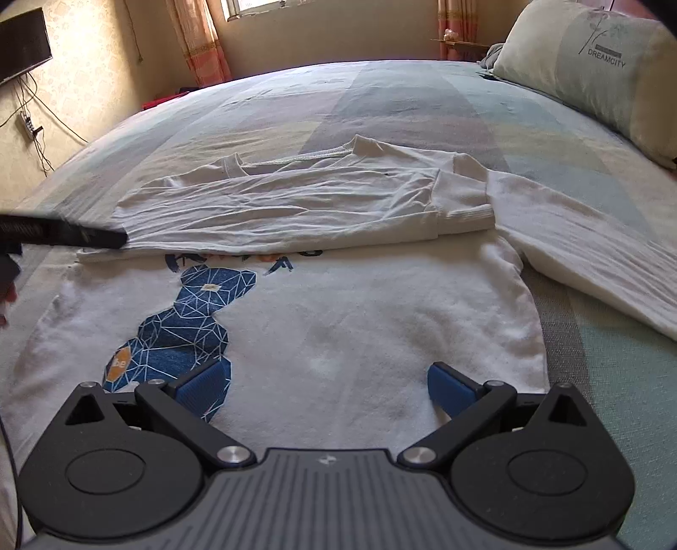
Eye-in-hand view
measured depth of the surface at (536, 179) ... 25.6 centimetres.
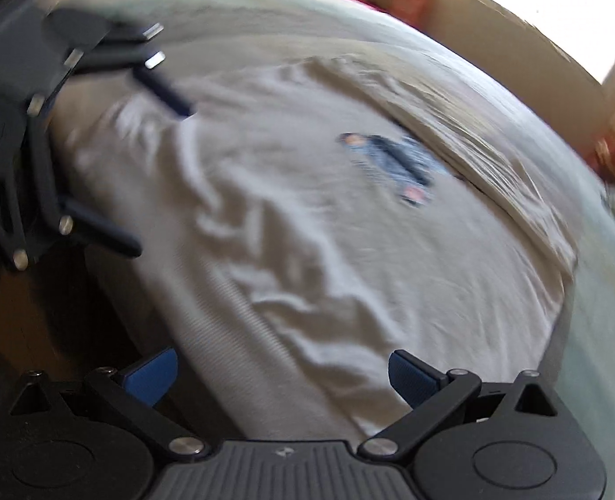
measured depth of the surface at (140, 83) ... 17.7 centimetres.
